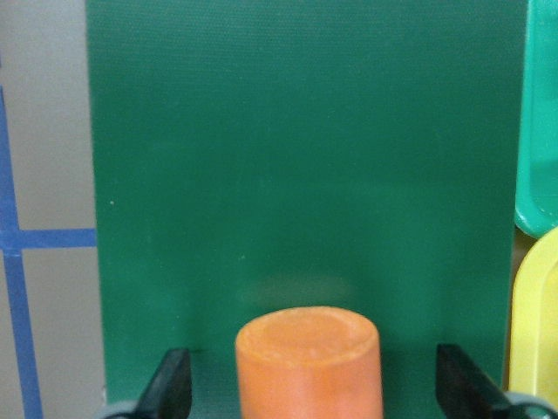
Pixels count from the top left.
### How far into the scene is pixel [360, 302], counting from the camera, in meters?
0.149

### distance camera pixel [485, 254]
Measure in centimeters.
14.8

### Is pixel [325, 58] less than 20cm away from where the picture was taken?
yep

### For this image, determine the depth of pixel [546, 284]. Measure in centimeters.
20.0

